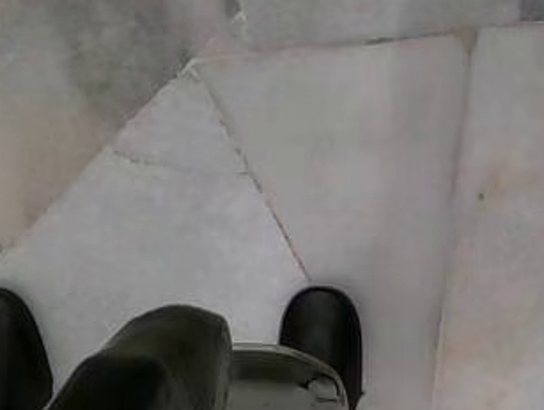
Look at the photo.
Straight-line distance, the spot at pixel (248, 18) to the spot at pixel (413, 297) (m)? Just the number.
0.284
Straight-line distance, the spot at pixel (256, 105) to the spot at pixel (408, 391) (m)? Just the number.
0.285
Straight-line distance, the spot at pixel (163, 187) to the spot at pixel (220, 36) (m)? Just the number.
0.141
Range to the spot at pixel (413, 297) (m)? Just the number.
0.614
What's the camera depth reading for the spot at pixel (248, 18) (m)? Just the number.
0.647
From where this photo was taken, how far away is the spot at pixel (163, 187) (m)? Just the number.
0.650
